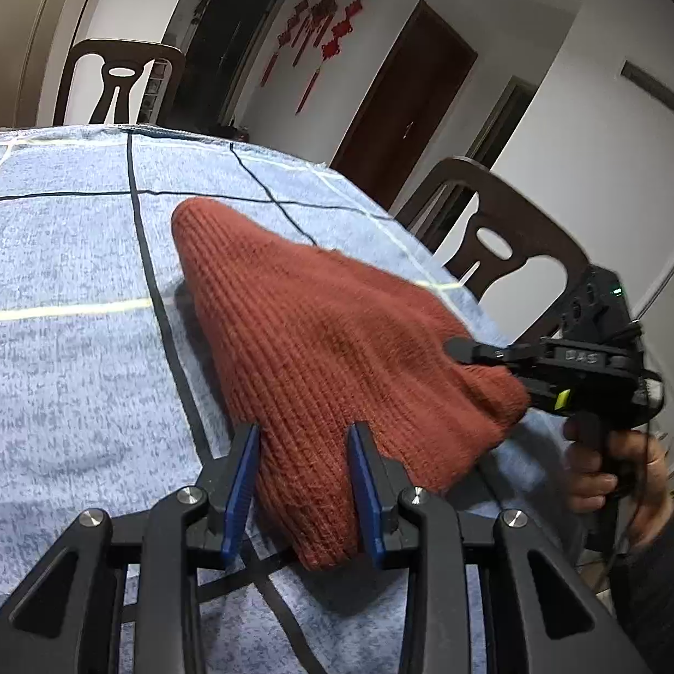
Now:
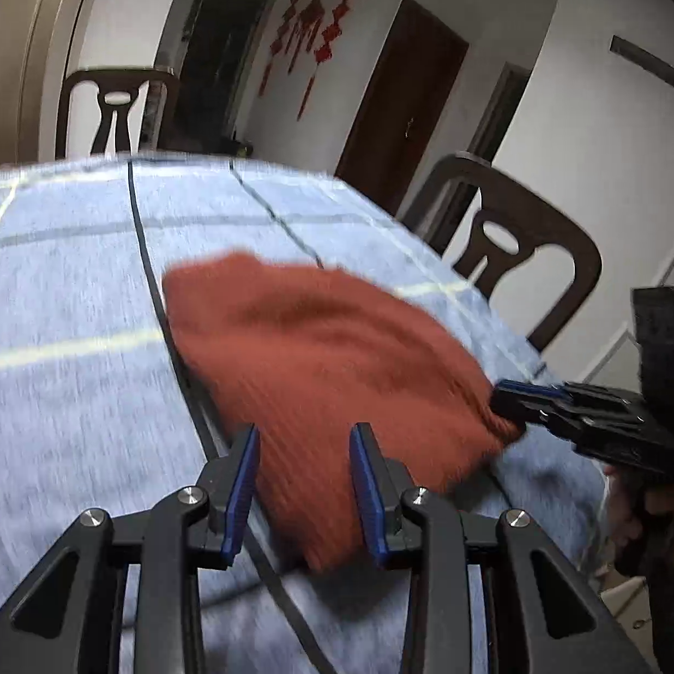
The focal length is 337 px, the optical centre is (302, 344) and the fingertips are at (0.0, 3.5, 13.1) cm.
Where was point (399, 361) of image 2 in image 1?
[398, 352]
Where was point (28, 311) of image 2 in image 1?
[11, 268]
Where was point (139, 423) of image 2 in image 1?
[121, 392]
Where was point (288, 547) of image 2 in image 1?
[279, 540]
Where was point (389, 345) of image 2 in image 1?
[389, 334]
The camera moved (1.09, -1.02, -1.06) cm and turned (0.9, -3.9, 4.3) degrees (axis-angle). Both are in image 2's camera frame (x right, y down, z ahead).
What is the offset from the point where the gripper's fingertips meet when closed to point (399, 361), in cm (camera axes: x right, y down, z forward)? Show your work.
In image 1: (398, 352)
Lens distortion: small
Without the rotation = (398, 352) rotated by (-0.9, 3.9, -4.3) degrees = (424, 349)
Disparity in x = 424 - 399 = 25 px
Pixels from centre = 424 - 302 = 122 px
Depth = (focal length * move right - pixels from centre * move ahead) / disparity = (337 * 1.09 - 122 * (-1.06)) / 25 = (367.33 - (-129.32)) / 25 = 496.65 / 25 = 19.9 cm
Right of the camera = (x - centre x) * depth / focal length = (399 - 302) * 19.9 / 337 = 5.7 cm
Down from the camera = (y - centre y) * depth / focal length = (361 - 344) * 19.9 / 337 = 1.0 cm
From the fingertips = (right, down, depth) - fingertips = (5.7, 1.0, 19.9) - (0.0, 3.5, 13.1) = (5.7, -2.5, 6.8) cm
Is that point where the fingertips would close? no
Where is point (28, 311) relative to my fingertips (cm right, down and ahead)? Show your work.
In image 1: (11, 268)
Lens distortion: too large to triangulate
Estimated depth ≈ 18.2 cm
Right of the camera ≈ -19.8 cm
Down from the camera ≈ -2.4 cm
From the fingertips = (right, down, depth) - fingertips = (-19.8, -2.4, 18.2) - (0.0, 3.5, 13.1) = (-19.8, -5.9, 5.1) cm
Is that point where the fingertips would close? no
